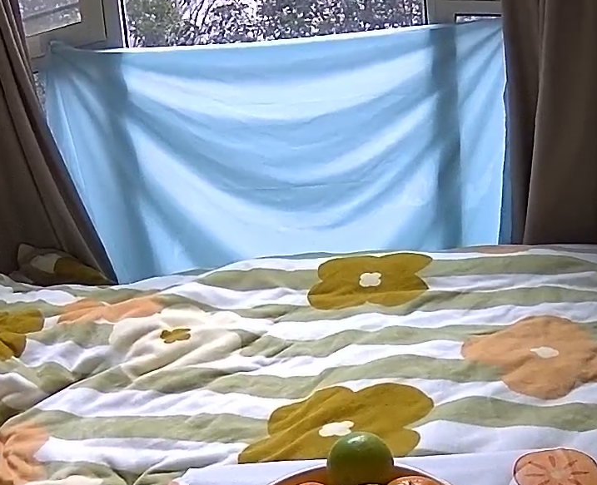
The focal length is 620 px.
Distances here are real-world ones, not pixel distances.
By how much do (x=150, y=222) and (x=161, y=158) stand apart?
195mm

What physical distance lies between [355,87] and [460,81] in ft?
0.955

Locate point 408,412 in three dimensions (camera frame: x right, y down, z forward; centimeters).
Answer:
(16.4, 25.2, 89.6)

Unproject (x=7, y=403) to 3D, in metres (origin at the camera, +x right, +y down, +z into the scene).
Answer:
(-0.556, 0.277, 1.057)

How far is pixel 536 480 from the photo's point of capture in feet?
1.580

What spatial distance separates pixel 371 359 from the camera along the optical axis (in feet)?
3.498

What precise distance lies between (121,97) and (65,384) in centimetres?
91.6

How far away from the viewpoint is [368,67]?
5.539 ft

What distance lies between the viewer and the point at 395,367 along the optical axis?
102.7 cm

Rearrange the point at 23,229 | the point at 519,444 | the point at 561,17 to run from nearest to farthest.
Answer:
the point at 519,444 → the point at 561,17 → the point at 23,229

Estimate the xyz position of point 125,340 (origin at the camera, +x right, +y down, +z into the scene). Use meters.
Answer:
(-0.352, 0.188, 1.216)

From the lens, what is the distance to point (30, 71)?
1.623 meters

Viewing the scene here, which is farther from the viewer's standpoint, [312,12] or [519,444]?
[312,12]

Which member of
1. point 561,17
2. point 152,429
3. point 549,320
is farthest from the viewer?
point 561,17

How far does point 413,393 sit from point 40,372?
719 mm

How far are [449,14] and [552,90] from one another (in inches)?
14.58

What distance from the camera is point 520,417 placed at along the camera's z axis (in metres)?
0.855

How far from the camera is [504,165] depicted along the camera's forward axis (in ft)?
5.717

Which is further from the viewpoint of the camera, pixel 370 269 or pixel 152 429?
pixel 370 269

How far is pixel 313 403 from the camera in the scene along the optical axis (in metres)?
0.972

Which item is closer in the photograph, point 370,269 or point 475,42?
point 370,269

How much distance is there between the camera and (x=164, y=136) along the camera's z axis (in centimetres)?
175.9

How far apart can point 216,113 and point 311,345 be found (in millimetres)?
846
